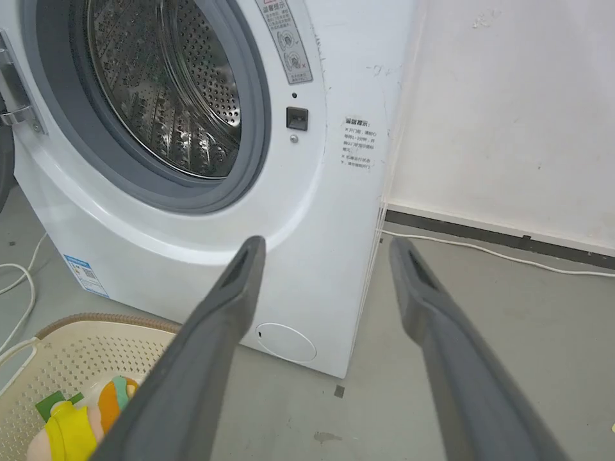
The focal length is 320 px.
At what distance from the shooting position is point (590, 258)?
794 mm

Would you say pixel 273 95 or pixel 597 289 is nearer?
pixel 273 95

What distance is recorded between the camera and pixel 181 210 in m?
0.466

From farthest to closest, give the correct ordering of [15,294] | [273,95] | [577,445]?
[15,294] > [577,445] > [273,95]

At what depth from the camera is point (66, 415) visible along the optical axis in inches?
17.56

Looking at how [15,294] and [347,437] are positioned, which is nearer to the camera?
[347,437]

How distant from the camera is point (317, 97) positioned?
298 millimetres

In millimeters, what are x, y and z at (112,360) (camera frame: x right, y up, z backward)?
(-353, -234, -573)

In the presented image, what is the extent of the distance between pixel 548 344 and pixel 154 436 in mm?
832

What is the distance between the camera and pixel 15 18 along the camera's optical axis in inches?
14.48

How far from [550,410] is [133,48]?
3.106ft

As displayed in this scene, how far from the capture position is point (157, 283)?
57.9 cm

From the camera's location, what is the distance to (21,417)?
0.463 metres

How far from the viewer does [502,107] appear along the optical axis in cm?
68.3

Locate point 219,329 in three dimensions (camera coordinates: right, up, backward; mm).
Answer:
(-21, -24, -77)

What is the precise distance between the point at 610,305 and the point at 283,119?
907mm

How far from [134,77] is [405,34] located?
46.5 centimetres

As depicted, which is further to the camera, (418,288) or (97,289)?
(97,289)

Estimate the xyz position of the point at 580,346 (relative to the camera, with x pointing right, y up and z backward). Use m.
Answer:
(0.589, -0.250, -0.641)

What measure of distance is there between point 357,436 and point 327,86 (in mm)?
539

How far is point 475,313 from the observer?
27.93 inches

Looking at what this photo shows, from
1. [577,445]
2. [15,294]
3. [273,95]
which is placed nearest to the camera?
[273,95]

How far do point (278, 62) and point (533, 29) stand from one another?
2.003 ft
